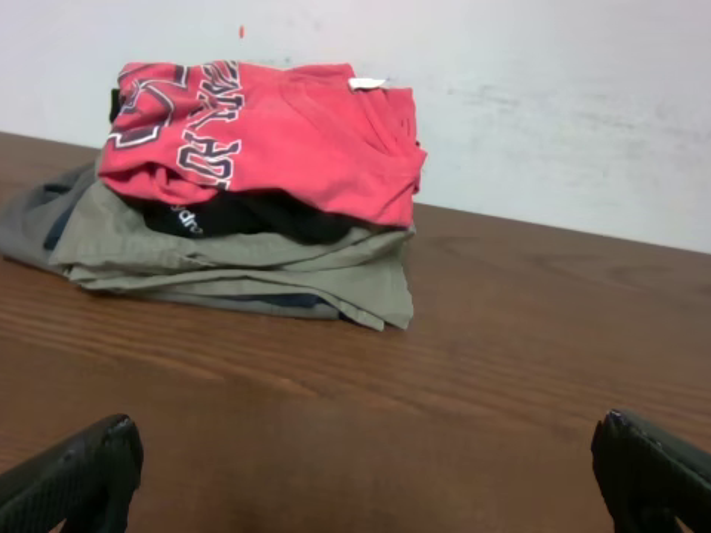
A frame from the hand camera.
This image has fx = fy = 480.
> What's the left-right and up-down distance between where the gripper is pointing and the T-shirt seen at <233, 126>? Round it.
0.10 m to the left; 0.01 m up
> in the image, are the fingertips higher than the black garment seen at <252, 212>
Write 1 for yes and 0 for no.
0
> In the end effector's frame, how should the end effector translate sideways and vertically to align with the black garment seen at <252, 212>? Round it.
0.09 m to the left; 0.05 m down
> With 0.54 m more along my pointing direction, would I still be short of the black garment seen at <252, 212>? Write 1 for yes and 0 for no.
0
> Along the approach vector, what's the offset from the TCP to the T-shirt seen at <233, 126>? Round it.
~0.30 m
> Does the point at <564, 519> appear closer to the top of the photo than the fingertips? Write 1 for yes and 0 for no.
0
